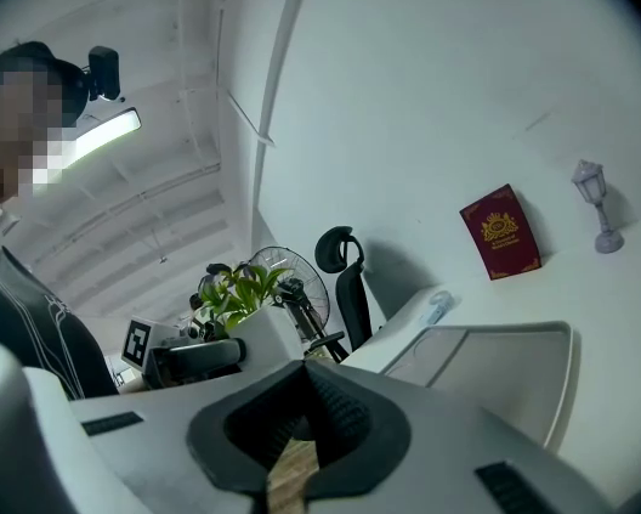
The spot at (414,321) lies at roughly 510 millimeters from the camera.
The 3D distance between the spot at (414,321) and the spot at (220,168) comes to 3120 millimeters.
From the look of it, the spot at (381,112) is 524 millimeters from the camera.
The spot at (442,250) sits 585 millimeters from the camera.
From the lens, the spot at (220,168) is about 2471 millimeters away.
Measured from the camera, the spot at (188,168) is 2107 millimeters away.
A straight line from the spot at (442,250) to the spot at (188,168) would be 3021 millimeters long.
The z-distance from the camera to the spot at (340,334) is 1042 millimeters.
